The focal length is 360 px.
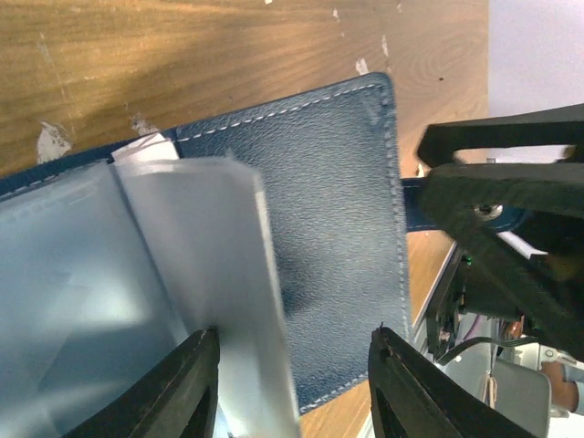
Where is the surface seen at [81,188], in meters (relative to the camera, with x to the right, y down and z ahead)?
(-0.046, -0.008, 0.078)

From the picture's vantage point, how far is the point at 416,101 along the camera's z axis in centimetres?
26.3

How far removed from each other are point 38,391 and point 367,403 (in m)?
0.21

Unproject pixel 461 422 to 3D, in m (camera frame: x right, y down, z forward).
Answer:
(0.025, 0.029, 0.052)

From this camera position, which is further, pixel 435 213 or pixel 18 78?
pixel 435 213

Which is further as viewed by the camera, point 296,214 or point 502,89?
point 502,89

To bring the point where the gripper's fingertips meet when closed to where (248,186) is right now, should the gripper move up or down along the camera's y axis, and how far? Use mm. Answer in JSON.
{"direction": "up", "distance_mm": 42}

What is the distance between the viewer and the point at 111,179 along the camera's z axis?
8.3 cm

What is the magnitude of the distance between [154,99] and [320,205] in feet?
0.17

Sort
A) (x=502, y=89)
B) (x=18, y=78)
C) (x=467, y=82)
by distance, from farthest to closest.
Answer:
(x=502, y=89)
(x=467, y=82)
(x=18, y=78)

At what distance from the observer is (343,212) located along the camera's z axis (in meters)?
0.11

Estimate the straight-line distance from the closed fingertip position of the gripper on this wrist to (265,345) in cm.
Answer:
0.8

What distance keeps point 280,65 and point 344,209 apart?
0.214 feet

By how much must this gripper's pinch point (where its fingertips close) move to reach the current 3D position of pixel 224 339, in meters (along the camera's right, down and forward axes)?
(-0.019, -0.003, 0.001)

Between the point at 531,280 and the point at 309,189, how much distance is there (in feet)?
0.25

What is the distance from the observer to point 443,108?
32.6cm

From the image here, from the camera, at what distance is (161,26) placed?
94 millimetres

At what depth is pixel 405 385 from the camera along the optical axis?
2.70 inches

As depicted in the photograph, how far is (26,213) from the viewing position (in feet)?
0.23

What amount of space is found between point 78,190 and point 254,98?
68 millimetres

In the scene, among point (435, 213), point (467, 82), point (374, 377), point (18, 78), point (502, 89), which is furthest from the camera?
point (502, 89)

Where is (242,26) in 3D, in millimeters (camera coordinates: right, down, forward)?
(-16, -64, 117)

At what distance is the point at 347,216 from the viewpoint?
0.11m

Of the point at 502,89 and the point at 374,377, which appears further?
the point at 502,89

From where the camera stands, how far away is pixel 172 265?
90mm

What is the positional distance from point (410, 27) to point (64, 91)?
0.765 ft

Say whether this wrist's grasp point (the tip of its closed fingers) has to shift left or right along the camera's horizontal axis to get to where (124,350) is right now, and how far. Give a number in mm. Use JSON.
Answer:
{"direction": "left", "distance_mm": 41}
